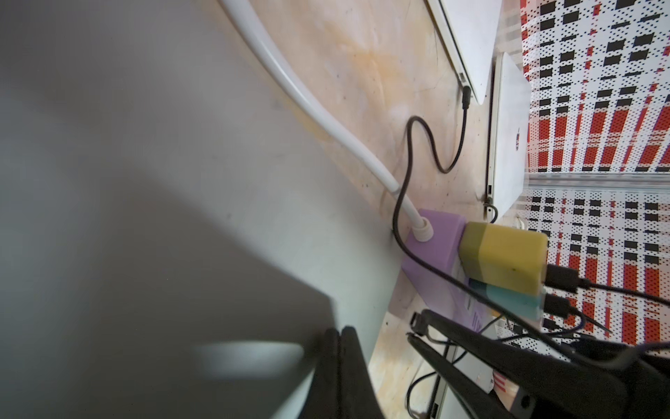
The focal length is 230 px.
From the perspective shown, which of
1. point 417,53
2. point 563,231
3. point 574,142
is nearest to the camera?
point 417,53

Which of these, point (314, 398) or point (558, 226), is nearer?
point (314, 398)

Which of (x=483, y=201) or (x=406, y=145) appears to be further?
(x=483, y=201)

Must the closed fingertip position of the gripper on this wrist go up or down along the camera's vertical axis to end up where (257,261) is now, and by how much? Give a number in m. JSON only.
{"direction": "up", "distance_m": 0.035}

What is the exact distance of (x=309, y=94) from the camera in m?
0.090

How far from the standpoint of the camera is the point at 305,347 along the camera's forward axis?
9.1 centimetres

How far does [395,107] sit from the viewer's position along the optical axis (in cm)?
14.4

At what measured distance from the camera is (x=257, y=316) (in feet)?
0.241

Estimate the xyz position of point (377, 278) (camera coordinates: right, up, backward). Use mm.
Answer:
(22, -35, -125)

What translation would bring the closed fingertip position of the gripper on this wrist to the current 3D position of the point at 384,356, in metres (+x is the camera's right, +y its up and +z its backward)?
(0.033, -0.047, -0.068)

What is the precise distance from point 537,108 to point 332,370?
791 mm

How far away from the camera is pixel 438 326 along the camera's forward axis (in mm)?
135

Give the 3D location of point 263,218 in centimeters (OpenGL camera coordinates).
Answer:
(-2.2, -0.3, -7.1)

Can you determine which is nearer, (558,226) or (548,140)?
(548,140)

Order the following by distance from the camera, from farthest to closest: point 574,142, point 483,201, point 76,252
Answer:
1. point 574,142
2. point 483,201
3. point 76,252

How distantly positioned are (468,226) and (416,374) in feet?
0.445

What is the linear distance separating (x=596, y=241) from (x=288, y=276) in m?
0.922

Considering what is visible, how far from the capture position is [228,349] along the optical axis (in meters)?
0.068

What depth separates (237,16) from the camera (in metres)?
0.068

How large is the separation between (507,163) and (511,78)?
0.377 ft

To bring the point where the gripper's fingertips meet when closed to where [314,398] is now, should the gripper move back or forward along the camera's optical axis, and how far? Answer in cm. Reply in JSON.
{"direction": "back", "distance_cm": 3.3}

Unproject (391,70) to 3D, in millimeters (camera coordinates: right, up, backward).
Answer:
(31, 75, -137)

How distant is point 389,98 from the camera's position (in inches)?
5.47

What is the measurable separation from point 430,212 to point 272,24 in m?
0.146

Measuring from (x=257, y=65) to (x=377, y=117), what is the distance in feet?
0.242

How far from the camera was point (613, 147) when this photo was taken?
0.603 metres

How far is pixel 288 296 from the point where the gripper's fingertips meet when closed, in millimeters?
31
